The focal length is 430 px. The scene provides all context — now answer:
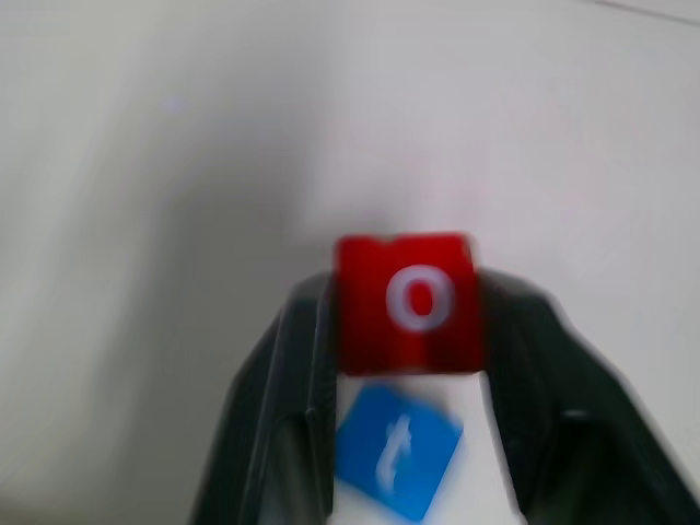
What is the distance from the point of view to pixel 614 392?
6.5cm

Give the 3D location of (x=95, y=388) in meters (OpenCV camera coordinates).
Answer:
(-0.080, 0.041, 0.137)

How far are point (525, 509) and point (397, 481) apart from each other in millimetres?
47

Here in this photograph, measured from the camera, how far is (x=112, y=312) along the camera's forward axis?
146 mm

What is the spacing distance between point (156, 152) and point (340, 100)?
0.256ft

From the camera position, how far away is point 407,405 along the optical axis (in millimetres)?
118

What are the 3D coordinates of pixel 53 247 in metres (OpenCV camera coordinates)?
(-0.103, -0.005, 0.151)

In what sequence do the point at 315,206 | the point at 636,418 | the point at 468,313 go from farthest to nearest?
the point at 315,206
the point at 468,313
the point at 636,418

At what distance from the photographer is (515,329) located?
73 millimetres

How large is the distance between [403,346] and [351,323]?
0.012 m

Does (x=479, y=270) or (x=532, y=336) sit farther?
(x=479, y=270)

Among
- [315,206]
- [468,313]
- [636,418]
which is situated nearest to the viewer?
[636,418]

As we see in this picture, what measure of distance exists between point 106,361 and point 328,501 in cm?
10.0

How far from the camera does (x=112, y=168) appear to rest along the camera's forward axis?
16.4 cm

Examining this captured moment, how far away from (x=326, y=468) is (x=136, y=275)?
111mm

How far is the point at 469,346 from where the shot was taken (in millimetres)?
91

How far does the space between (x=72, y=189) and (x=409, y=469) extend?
151mm

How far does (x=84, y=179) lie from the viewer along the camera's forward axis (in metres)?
0.162

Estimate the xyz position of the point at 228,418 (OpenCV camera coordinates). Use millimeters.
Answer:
(-17, 22, 62)

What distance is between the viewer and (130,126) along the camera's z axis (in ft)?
0.562

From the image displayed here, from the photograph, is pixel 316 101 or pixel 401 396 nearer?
pixel 401 396

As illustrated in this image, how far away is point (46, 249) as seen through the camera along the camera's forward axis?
0.495 ft

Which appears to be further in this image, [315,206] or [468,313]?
[315,206]
